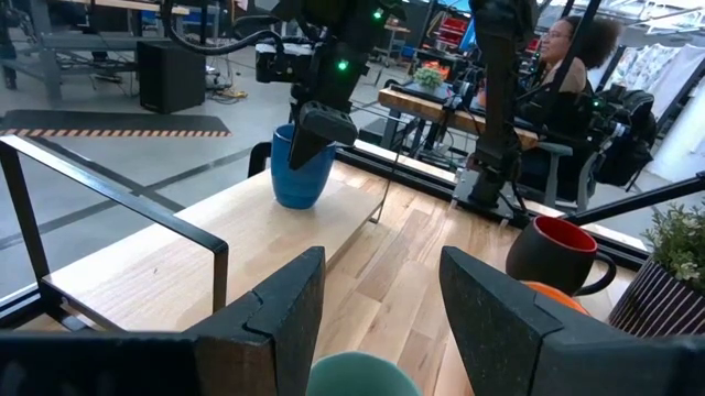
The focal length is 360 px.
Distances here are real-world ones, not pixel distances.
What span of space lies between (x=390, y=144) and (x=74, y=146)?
2128 millimetres

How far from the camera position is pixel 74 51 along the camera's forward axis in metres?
3.107

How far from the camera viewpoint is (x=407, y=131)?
2.157 m

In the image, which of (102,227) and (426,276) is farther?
(102,227)

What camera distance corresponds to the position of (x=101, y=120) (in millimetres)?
2839

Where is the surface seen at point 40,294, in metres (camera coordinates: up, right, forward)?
(-0.087, -0.292, 0.328)

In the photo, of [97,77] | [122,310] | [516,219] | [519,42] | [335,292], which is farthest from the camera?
[97,77]

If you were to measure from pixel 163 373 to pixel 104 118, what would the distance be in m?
3.572

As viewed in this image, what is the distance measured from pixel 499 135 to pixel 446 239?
0.212 metres

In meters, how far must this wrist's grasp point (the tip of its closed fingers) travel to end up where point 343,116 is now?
0.276

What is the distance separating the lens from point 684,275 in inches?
15.78

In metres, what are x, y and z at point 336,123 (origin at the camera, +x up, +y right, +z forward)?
(0.074, -0.017, 0.341)

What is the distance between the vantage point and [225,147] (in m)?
2.884

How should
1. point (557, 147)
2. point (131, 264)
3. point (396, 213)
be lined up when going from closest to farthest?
point (131, 264) < point (396, 213) < point (557, 147)

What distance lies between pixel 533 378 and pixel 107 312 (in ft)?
1.123

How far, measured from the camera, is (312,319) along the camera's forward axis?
86 mm

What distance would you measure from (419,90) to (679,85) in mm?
3551

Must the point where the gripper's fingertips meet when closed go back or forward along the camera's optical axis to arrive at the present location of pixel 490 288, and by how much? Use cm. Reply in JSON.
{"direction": "back", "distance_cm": 3.3}

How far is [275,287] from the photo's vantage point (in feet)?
0.250

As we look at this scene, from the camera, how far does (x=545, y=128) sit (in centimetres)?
157.0

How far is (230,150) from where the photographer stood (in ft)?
9.459

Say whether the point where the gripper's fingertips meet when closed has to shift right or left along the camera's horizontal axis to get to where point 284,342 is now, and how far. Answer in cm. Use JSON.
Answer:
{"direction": "left", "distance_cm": 2.3}

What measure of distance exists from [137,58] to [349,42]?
3.522m

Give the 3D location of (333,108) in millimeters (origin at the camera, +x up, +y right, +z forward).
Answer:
(102, -24, 391)

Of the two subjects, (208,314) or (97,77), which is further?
(97,77)

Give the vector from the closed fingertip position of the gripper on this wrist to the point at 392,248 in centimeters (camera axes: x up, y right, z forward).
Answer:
(-5.5, 5.0, 45.5)

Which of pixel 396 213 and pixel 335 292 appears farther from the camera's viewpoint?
pixel 396 213
